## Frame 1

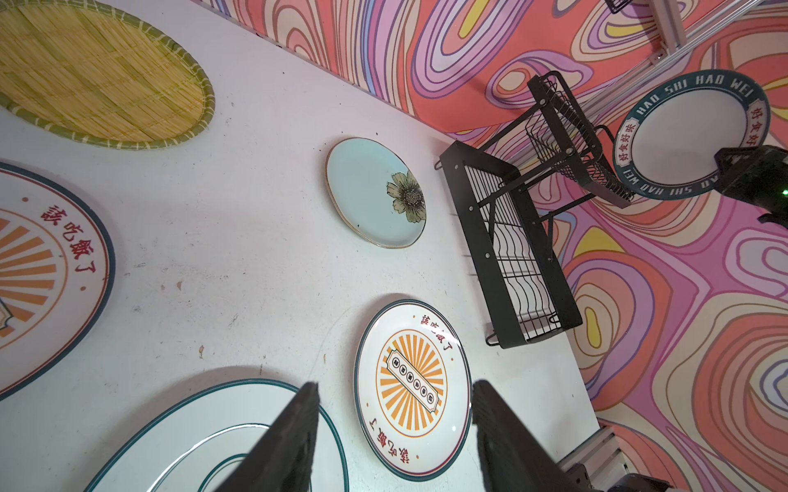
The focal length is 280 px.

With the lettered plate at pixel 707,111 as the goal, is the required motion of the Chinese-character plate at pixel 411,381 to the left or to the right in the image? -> right
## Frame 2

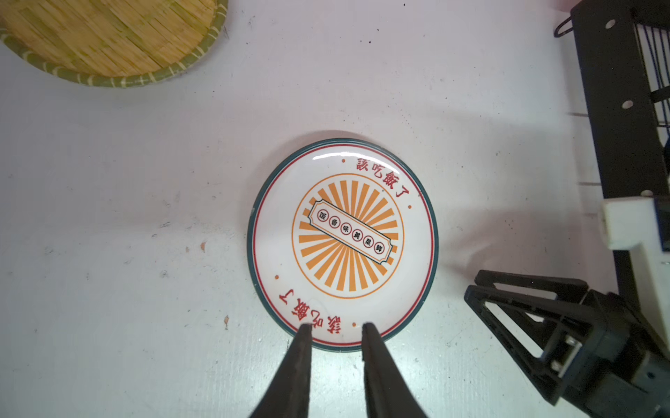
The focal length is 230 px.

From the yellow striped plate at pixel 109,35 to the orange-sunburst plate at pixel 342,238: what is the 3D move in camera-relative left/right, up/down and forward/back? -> 19.9 cm right / 16.6 cm down / 3.2 cm forward
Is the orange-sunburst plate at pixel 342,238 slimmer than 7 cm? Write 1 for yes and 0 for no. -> 0
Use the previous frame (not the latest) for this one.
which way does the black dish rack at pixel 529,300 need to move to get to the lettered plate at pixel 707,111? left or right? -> right
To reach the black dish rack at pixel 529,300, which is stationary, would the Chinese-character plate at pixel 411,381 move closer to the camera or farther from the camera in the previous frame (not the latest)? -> farther
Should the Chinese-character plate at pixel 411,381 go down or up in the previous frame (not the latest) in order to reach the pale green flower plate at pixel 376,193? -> up
